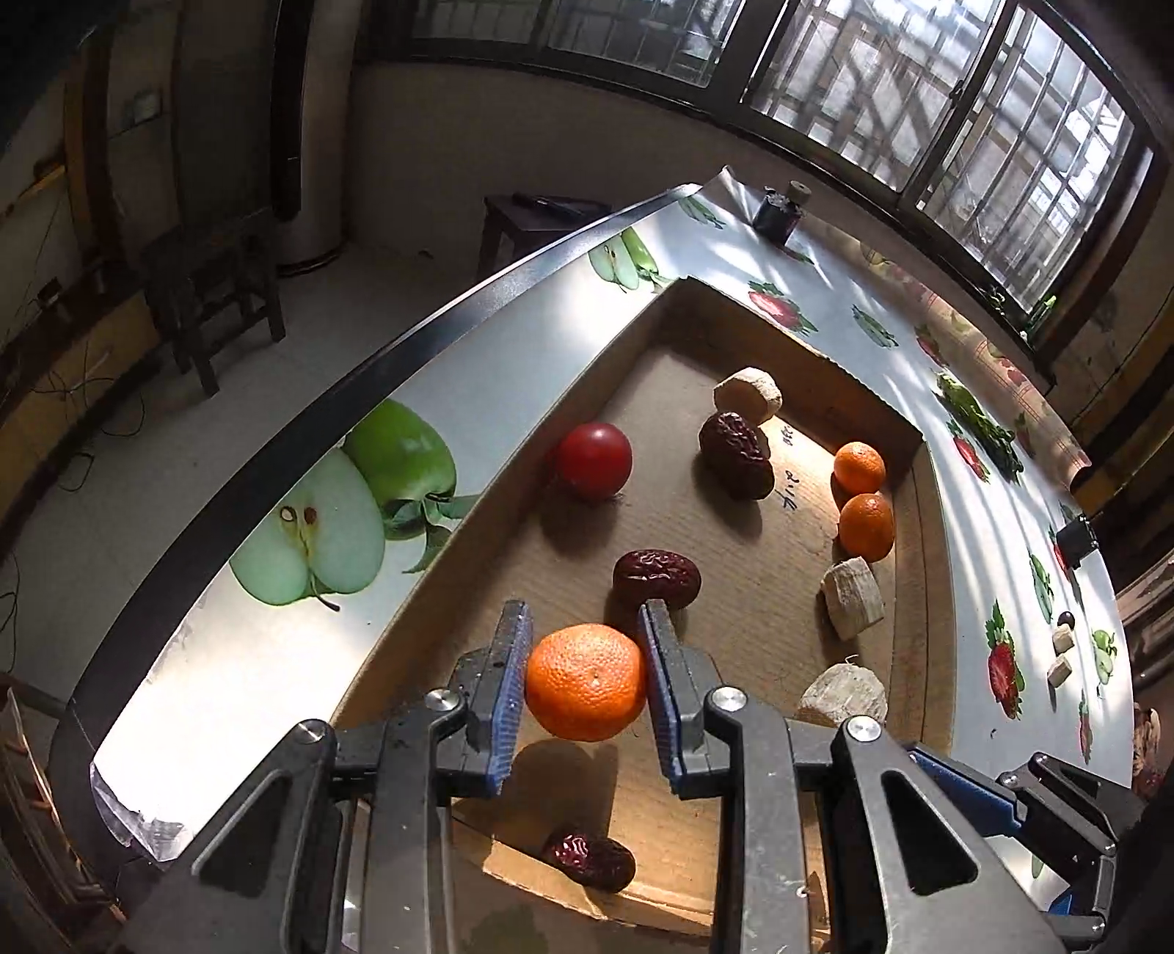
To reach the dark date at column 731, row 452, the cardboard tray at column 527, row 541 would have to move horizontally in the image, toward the right.
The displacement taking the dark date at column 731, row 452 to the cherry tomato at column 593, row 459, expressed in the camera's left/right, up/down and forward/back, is 6.2 centimetres left, 0.6 centimetres down and 2.8 centimetres back.
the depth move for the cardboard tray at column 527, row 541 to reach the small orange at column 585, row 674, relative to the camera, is closer
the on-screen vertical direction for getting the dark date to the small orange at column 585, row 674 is down
